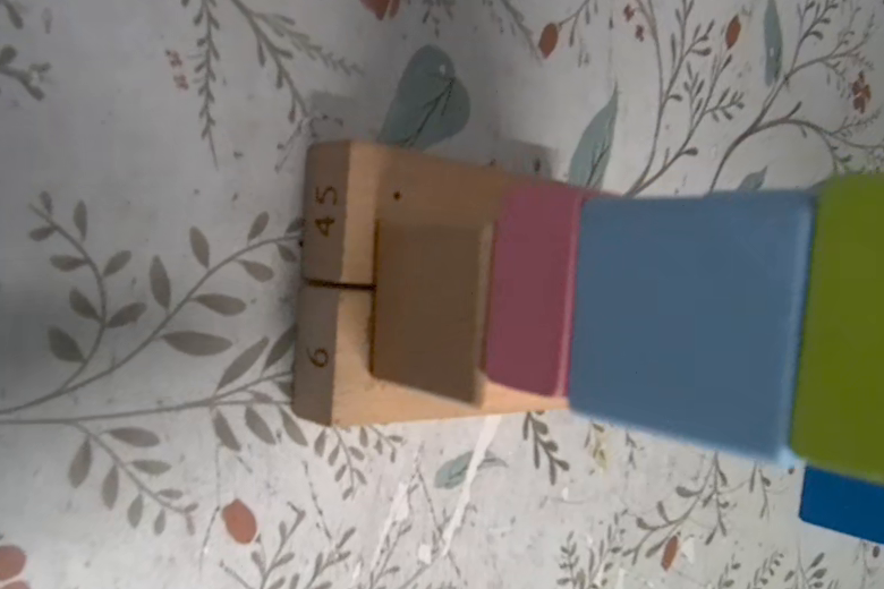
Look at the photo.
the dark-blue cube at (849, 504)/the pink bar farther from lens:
dark-blue cube
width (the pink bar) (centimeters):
1.3
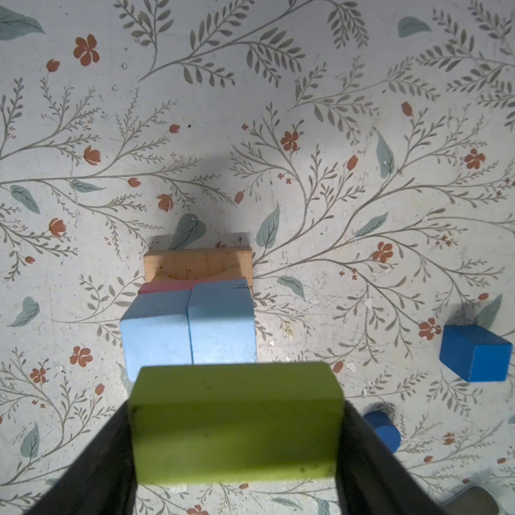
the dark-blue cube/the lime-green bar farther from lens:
dark-blue cube
